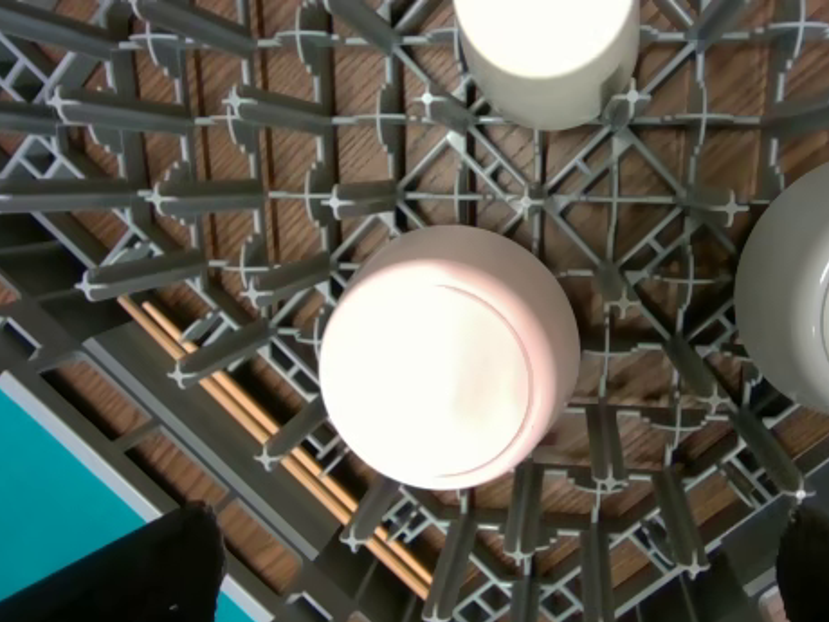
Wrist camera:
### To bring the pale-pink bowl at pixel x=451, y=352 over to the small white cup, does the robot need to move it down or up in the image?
up

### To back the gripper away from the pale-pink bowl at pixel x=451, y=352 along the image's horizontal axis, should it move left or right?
right

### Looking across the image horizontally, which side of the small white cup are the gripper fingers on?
left

